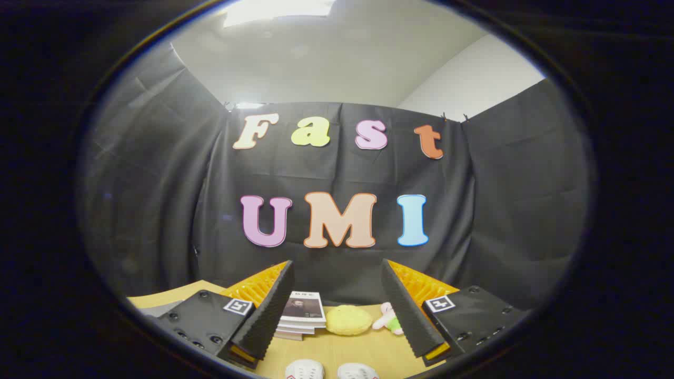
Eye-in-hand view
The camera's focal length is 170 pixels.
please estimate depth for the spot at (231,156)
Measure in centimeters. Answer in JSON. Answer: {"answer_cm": 94.6}
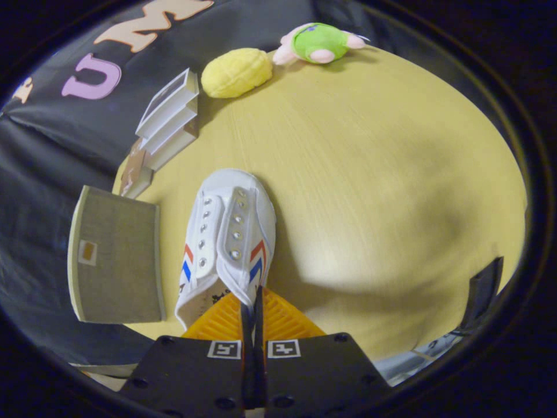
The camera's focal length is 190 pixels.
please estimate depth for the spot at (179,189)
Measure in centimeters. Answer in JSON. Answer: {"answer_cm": 33.7}
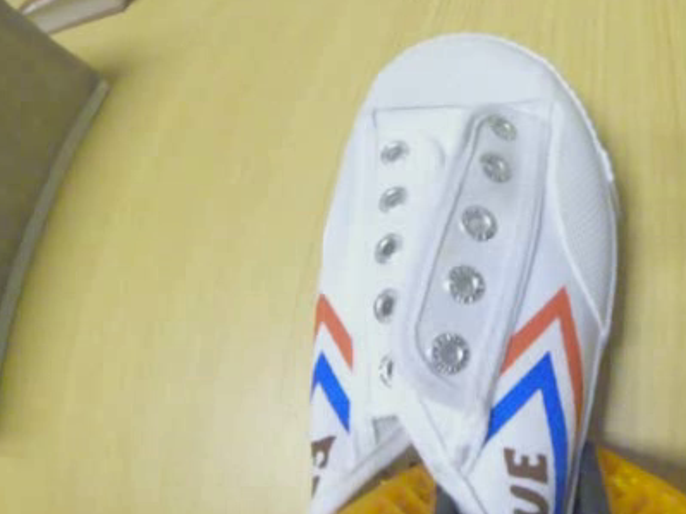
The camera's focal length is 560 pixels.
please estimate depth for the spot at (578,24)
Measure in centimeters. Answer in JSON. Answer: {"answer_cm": 22.2}
